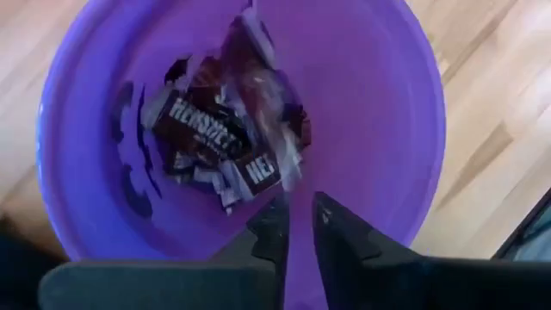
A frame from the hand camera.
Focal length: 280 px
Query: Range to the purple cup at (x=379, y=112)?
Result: Maybe 13.2 cm.
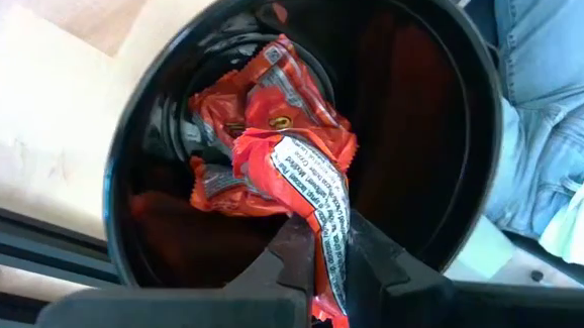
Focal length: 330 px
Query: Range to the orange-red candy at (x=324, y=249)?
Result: Maybe 8.8 cm.
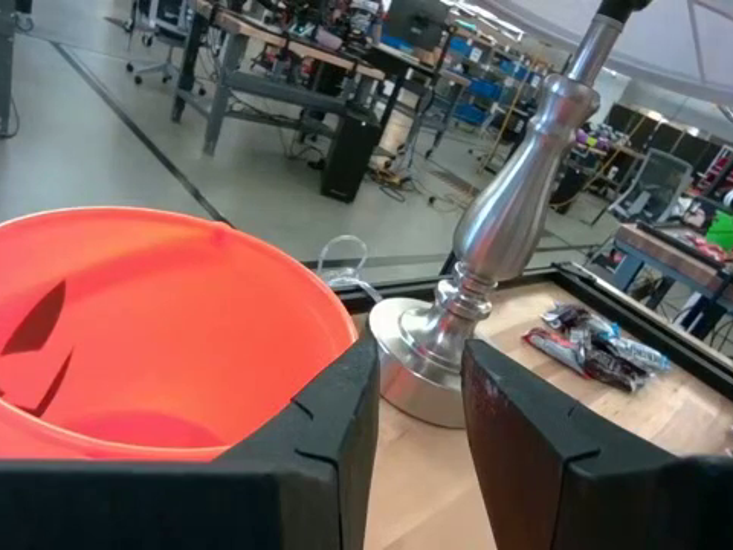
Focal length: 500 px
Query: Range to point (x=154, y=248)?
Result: Maybe 24.3 cm.
